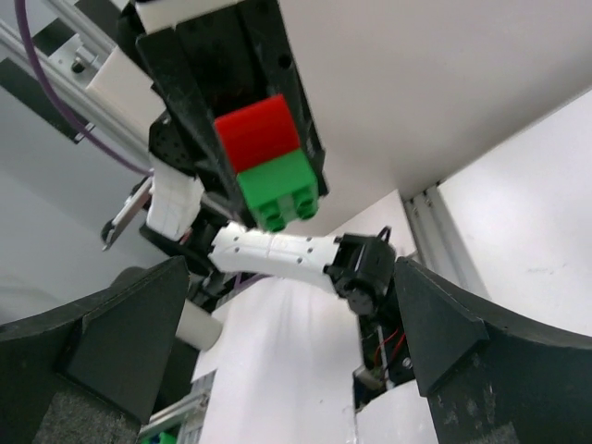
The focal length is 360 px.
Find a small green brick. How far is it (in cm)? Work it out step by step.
Position in the image: (280, 189)
Opposite edges: (249, 206), (315, 178)
Apparent size = √((315 - 249)² + (206 - 178)²) = 72 px
Actual size ≈ 3.2 cm
Depth = focal length × actual size / apparent size = 360 × 3.2 / 72 = 16.0 cm
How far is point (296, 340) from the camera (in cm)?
66.4
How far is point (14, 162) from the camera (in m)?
2.339
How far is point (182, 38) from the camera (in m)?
0.208
